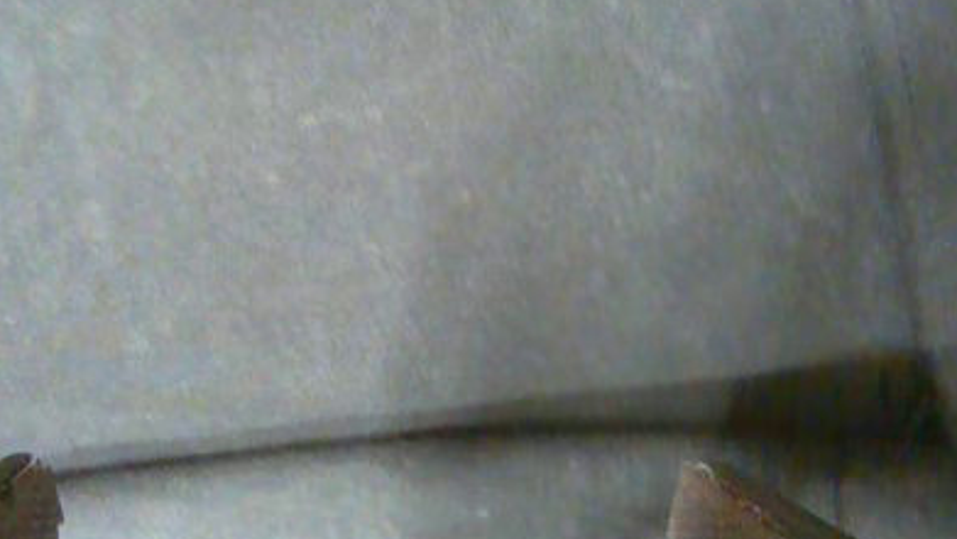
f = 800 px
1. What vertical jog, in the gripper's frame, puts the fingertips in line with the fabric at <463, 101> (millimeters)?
up: 23 millimeters
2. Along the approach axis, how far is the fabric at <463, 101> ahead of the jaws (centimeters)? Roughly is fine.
approx. 9 centimeters
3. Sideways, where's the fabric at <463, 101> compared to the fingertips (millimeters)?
right: 21 millimeters
